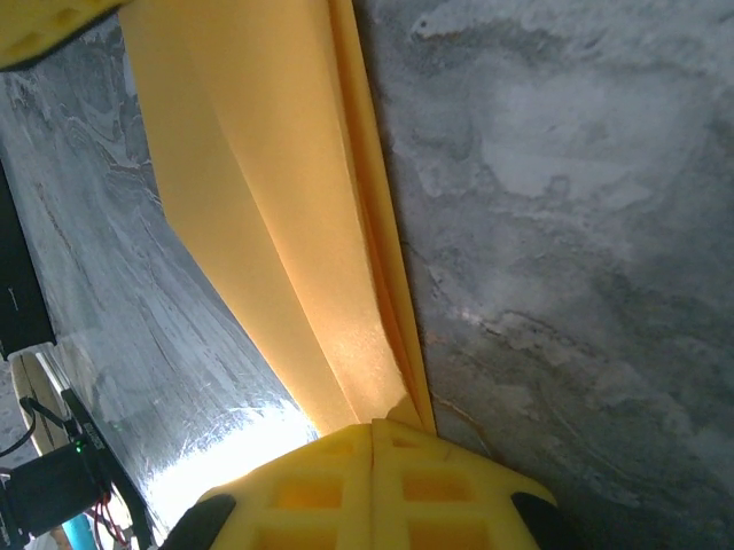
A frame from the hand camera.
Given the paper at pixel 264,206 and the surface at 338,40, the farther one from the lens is the paper at pixel 264,206.
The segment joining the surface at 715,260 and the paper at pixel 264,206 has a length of 8.3 cm.
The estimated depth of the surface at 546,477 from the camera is 6.8 cm.
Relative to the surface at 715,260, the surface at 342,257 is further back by 4.1 cm.
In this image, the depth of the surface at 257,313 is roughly 12.0 cm.
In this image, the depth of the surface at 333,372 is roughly 10.1 cm.
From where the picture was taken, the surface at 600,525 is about 6.3 cm away.
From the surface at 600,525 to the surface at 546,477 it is 0.9 cm.
